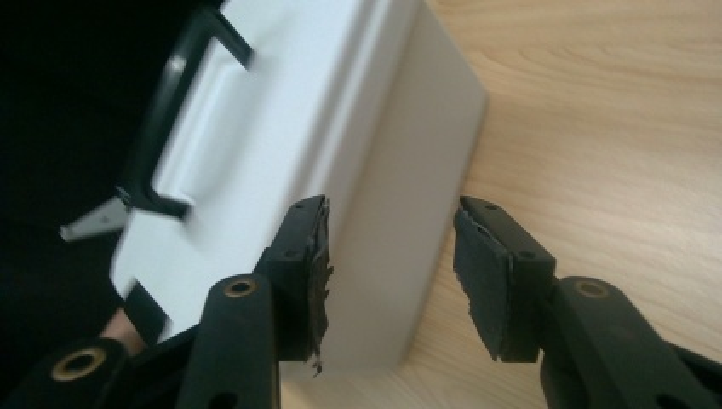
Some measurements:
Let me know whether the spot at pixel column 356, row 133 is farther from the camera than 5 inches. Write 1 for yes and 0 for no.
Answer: 1
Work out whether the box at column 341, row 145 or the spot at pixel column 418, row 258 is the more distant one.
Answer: the spot at pixel column 418, row 258
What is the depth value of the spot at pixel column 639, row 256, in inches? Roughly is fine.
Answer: 7 inches
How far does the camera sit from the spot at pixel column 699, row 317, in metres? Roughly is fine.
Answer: 0.16 metres
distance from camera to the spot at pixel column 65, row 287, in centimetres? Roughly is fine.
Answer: 95 centimetres
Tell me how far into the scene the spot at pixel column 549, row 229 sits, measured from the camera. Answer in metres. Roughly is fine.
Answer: 0.22 metres
